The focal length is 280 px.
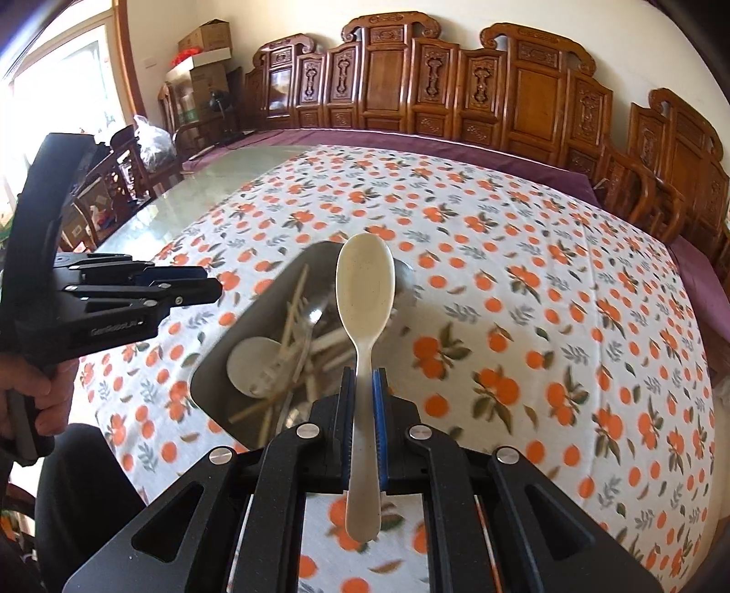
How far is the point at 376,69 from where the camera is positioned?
1.00 metres

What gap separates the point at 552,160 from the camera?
85.9 centimetres

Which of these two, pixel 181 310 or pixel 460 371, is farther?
pixel 181 310

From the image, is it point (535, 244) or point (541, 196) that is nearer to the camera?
point (535, 244)

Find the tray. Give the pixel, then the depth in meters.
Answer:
(256, 315), 0.249 meters

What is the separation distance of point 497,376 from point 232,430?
24.5 centimetres

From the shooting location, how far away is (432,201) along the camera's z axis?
1.451 feet

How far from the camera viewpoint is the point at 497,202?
0.44 m

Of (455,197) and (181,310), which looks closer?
(181,310)

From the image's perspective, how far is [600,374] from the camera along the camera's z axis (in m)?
0.21

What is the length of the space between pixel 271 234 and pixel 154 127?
6.038 feet

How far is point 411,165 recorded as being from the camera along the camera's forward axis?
21.99 inches

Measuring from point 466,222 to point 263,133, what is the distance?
1576mm

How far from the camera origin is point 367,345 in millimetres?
136

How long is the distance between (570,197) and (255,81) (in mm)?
1921

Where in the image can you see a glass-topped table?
(219, 174)

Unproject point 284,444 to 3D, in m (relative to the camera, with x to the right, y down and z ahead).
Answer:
(-0.023, 0.039, 0.071)

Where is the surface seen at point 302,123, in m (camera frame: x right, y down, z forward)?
(-0.356, -1.073, 1.358)

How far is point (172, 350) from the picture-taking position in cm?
27.7

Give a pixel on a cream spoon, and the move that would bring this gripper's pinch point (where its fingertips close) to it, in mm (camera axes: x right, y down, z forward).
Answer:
[365,292], offset (0, -44, 18)
